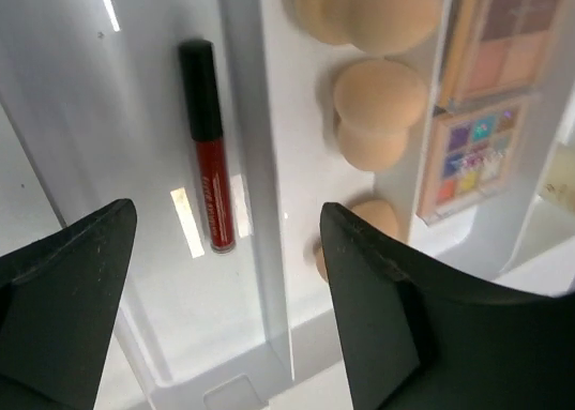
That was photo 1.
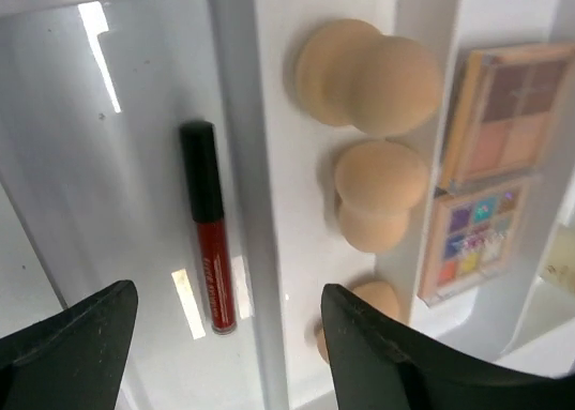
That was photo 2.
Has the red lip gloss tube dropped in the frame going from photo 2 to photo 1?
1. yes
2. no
2
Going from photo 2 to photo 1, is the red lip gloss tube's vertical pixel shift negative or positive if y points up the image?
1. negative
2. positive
2
